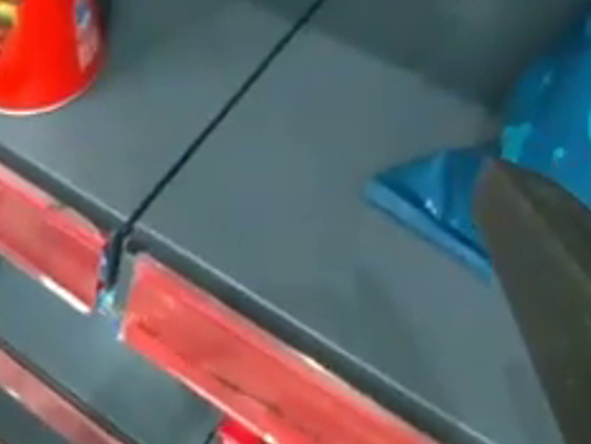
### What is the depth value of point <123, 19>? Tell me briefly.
The camera is 374 millimetres from point <123, 19>.

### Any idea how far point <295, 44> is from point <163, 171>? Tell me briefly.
approx 85 millimetres

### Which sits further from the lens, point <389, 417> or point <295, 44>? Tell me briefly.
Point <295, 44> is more distant.

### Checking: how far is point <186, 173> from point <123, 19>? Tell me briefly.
Approximately 92 millimetres.

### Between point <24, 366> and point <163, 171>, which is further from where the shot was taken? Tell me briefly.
Point <24, 366>, it's more distant.

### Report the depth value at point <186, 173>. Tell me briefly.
Depth: 332 millimetres.

